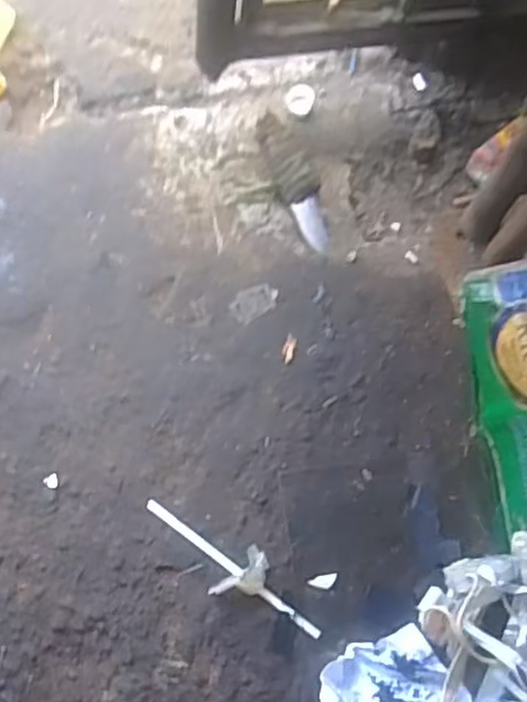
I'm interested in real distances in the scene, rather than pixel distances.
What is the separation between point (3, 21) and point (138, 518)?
822 millimetres

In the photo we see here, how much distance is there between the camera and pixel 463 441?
879 mm

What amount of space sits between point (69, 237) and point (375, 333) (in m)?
0.39

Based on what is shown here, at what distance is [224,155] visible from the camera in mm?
993

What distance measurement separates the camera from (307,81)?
3.406 ft

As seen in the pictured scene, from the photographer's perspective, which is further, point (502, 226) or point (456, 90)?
point (456, 90)

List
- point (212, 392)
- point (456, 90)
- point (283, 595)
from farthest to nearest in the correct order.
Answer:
point (456, 90) → point (212, 392) → point (283, 595)

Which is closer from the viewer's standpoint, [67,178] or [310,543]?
[310,543]

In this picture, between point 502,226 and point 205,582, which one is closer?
point 205,582

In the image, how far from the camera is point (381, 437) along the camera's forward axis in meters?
0.88

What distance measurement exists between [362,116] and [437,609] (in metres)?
0.63

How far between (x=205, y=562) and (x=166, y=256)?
0.38 m

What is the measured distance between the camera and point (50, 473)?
2.730 feet

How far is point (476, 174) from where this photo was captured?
101.2 centimetres

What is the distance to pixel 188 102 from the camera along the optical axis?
3.338 feet

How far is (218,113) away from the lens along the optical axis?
101.4cm

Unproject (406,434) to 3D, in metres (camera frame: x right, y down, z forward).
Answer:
(0.170, 0.105, 0.880)

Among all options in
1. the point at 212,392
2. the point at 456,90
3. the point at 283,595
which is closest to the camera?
the point at 283,595

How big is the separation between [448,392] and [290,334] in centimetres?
20.3

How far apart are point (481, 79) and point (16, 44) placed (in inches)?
26.97

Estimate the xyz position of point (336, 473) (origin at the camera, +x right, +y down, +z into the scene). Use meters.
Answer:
(0.086, 0.149, 0.861)

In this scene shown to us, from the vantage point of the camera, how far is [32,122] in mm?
1176

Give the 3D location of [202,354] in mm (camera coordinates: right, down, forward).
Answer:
(-74, 12, 899)
